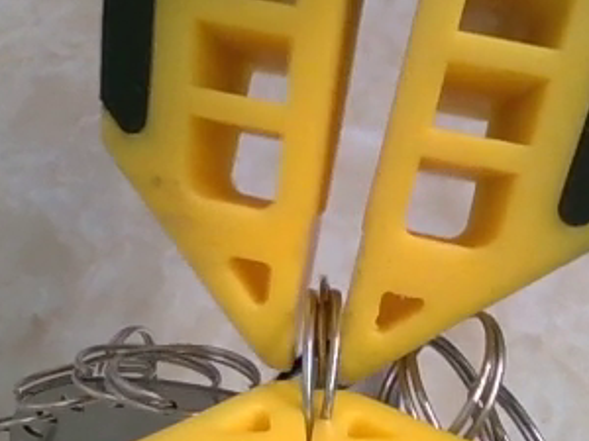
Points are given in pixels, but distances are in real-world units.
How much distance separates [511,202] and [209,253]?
0.035m

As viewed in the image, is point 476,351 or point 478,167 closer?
point 478,167

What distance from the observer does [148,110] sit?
0.087m

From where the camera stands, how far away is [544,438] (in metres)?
0.301

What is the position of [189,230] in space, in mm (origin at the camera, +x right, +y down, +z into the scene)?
(-12, 1, 92)

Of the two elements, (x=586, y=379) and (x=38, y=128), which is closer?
(x=586, y=379)

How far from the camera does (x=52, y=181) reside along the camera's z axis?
423 millimetres

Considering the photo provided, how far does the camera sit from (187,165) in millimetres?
89

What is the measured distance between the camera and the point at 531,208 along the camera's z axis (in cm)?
8.4

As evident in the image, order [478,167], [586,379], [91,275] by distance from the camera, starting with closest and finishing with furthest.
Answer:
1. [478,167]
2. [586,379]
3. [91,275]

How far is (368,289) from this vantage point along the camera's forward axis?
0.091 m

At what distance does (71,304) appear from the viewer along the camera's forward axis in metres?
0.365

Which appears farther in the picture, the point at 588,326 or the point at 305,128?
the point at 588,326

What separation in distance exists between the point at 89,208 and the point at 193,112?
13.15 inches

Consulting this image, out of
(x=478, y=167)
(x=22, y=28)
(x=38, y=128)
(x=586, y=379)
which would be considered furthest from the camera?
(x=22, y=28)

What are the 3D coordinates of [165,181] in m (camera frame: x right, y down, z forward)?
(-0.015, -0.005, 0.090)

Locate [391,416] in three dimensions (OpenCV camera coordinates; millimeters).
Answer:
(10, 21, 84)

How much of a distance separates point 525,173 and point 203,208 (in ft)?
0.120

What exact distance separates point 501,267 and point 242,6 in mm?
41

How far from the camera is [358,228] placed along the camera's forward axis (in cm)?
38.0

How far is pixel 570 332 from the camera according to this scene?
0.330 meters

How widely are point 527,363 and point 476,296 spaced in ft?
0.820

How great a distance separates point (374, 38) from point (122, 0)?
42.0cm
